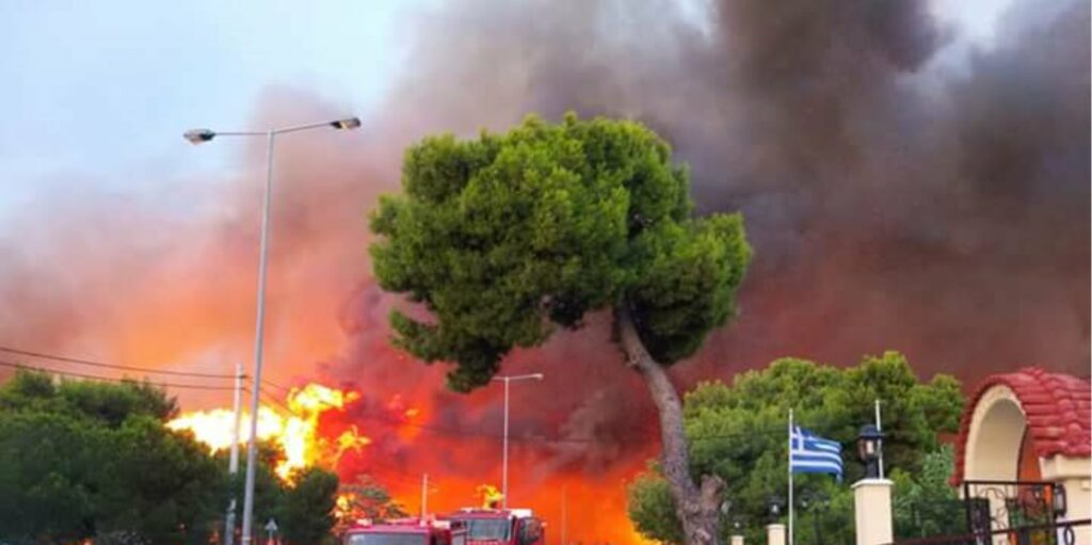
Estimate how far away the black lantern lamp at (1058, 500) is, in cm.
1083.6
